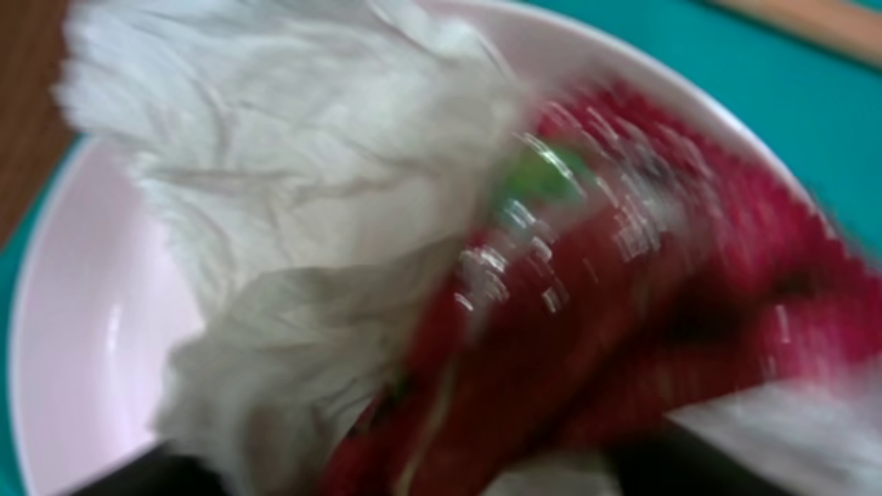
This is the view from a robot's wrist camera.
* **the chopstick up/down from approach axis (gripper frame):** 7.4 cm up
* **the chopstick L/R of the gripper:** right
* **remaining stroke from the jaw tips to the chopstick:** 2.6 cm
